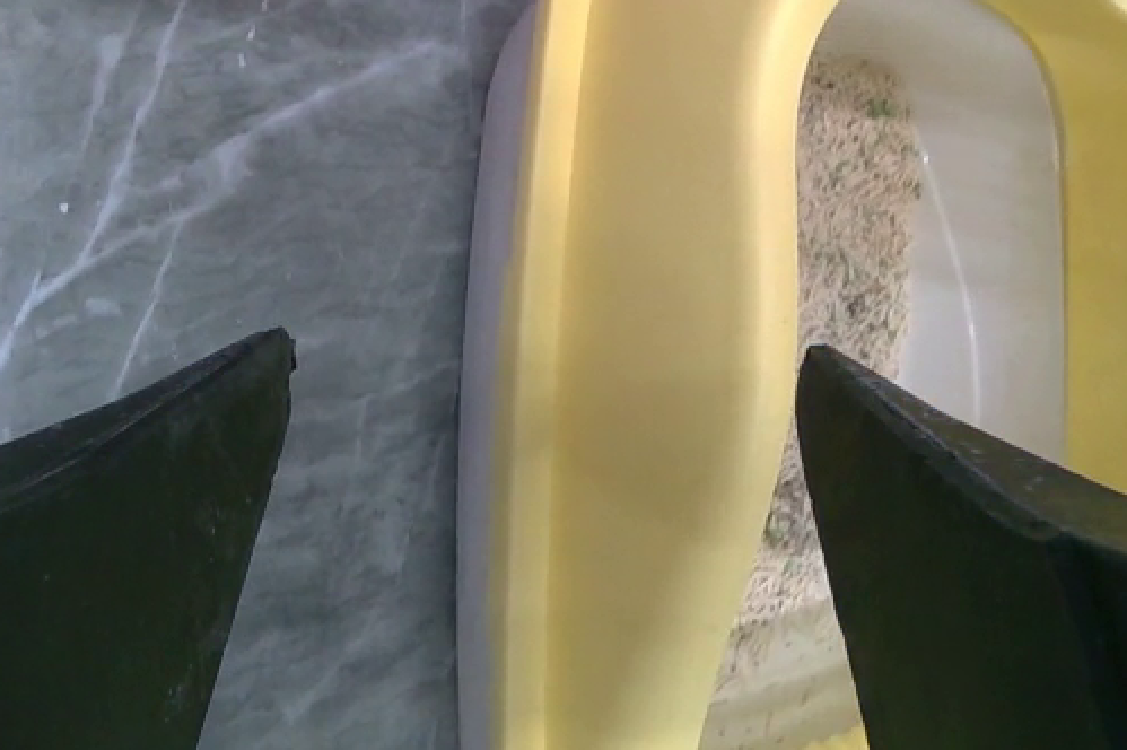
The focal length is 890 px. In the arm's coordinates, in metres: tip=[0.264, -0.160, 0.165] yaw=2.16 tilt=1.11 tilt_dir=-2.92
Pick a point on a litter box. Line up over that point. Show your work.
Litter box: at (1073, 96)
Spot straight below the gripper: (269, 351)
Error right in the picture ~ 0.291 m
Error up in the picture ~ 0.108 m
Picture right, in the arm's axes = (cos(yaw), sin(yaw)) = (cos(2.16), sin(2.16)) = (-0.556, 0.831)
Picture up, in the arm's axes = (-sin(yaw), cos(yaw)) = (-0.831, -0.556)
Move = error right * picture right + error up * picture up = 0.291 * (-0.556, 0.831) + 0.108 * (-0.831, -0.556) = (-0.252, 0.182) m
Target = tip + move = (0.264, -0.160) + (-0.252, 0.182) = (0.012, 0.022) m
Length of the move = sqrt((-0.252)**2 + 0.182**2) = 0.311 m
Lined up before moving (within 0.02 m)? 0.311 >= 0.02, so no
